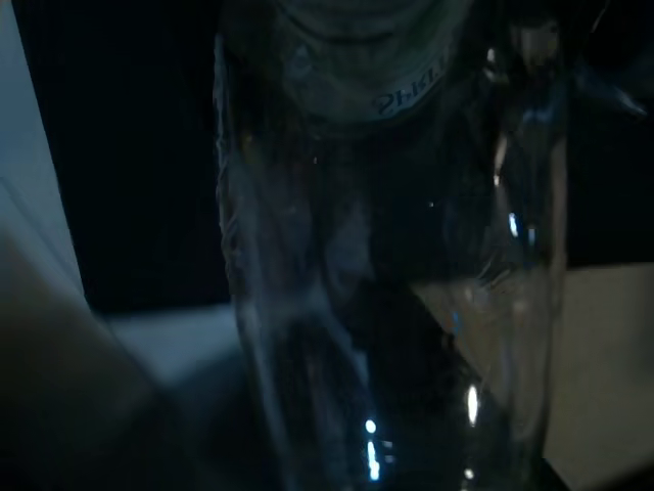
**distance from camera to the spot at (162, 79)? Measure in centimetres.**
around 19.6 centimetres

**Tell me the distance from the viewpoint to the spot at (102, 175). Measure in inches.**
around 7.3 inches

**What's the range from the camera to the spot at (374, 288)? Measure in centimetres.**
around 12.3 centimetres

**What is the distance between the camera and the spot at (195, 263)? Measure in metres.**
around 0.178 metres

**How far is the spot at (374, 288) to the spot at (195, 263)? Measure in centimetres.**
around 9.0 centimetres

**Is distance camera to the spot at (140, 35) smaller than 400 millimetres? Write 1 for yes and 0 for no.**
1

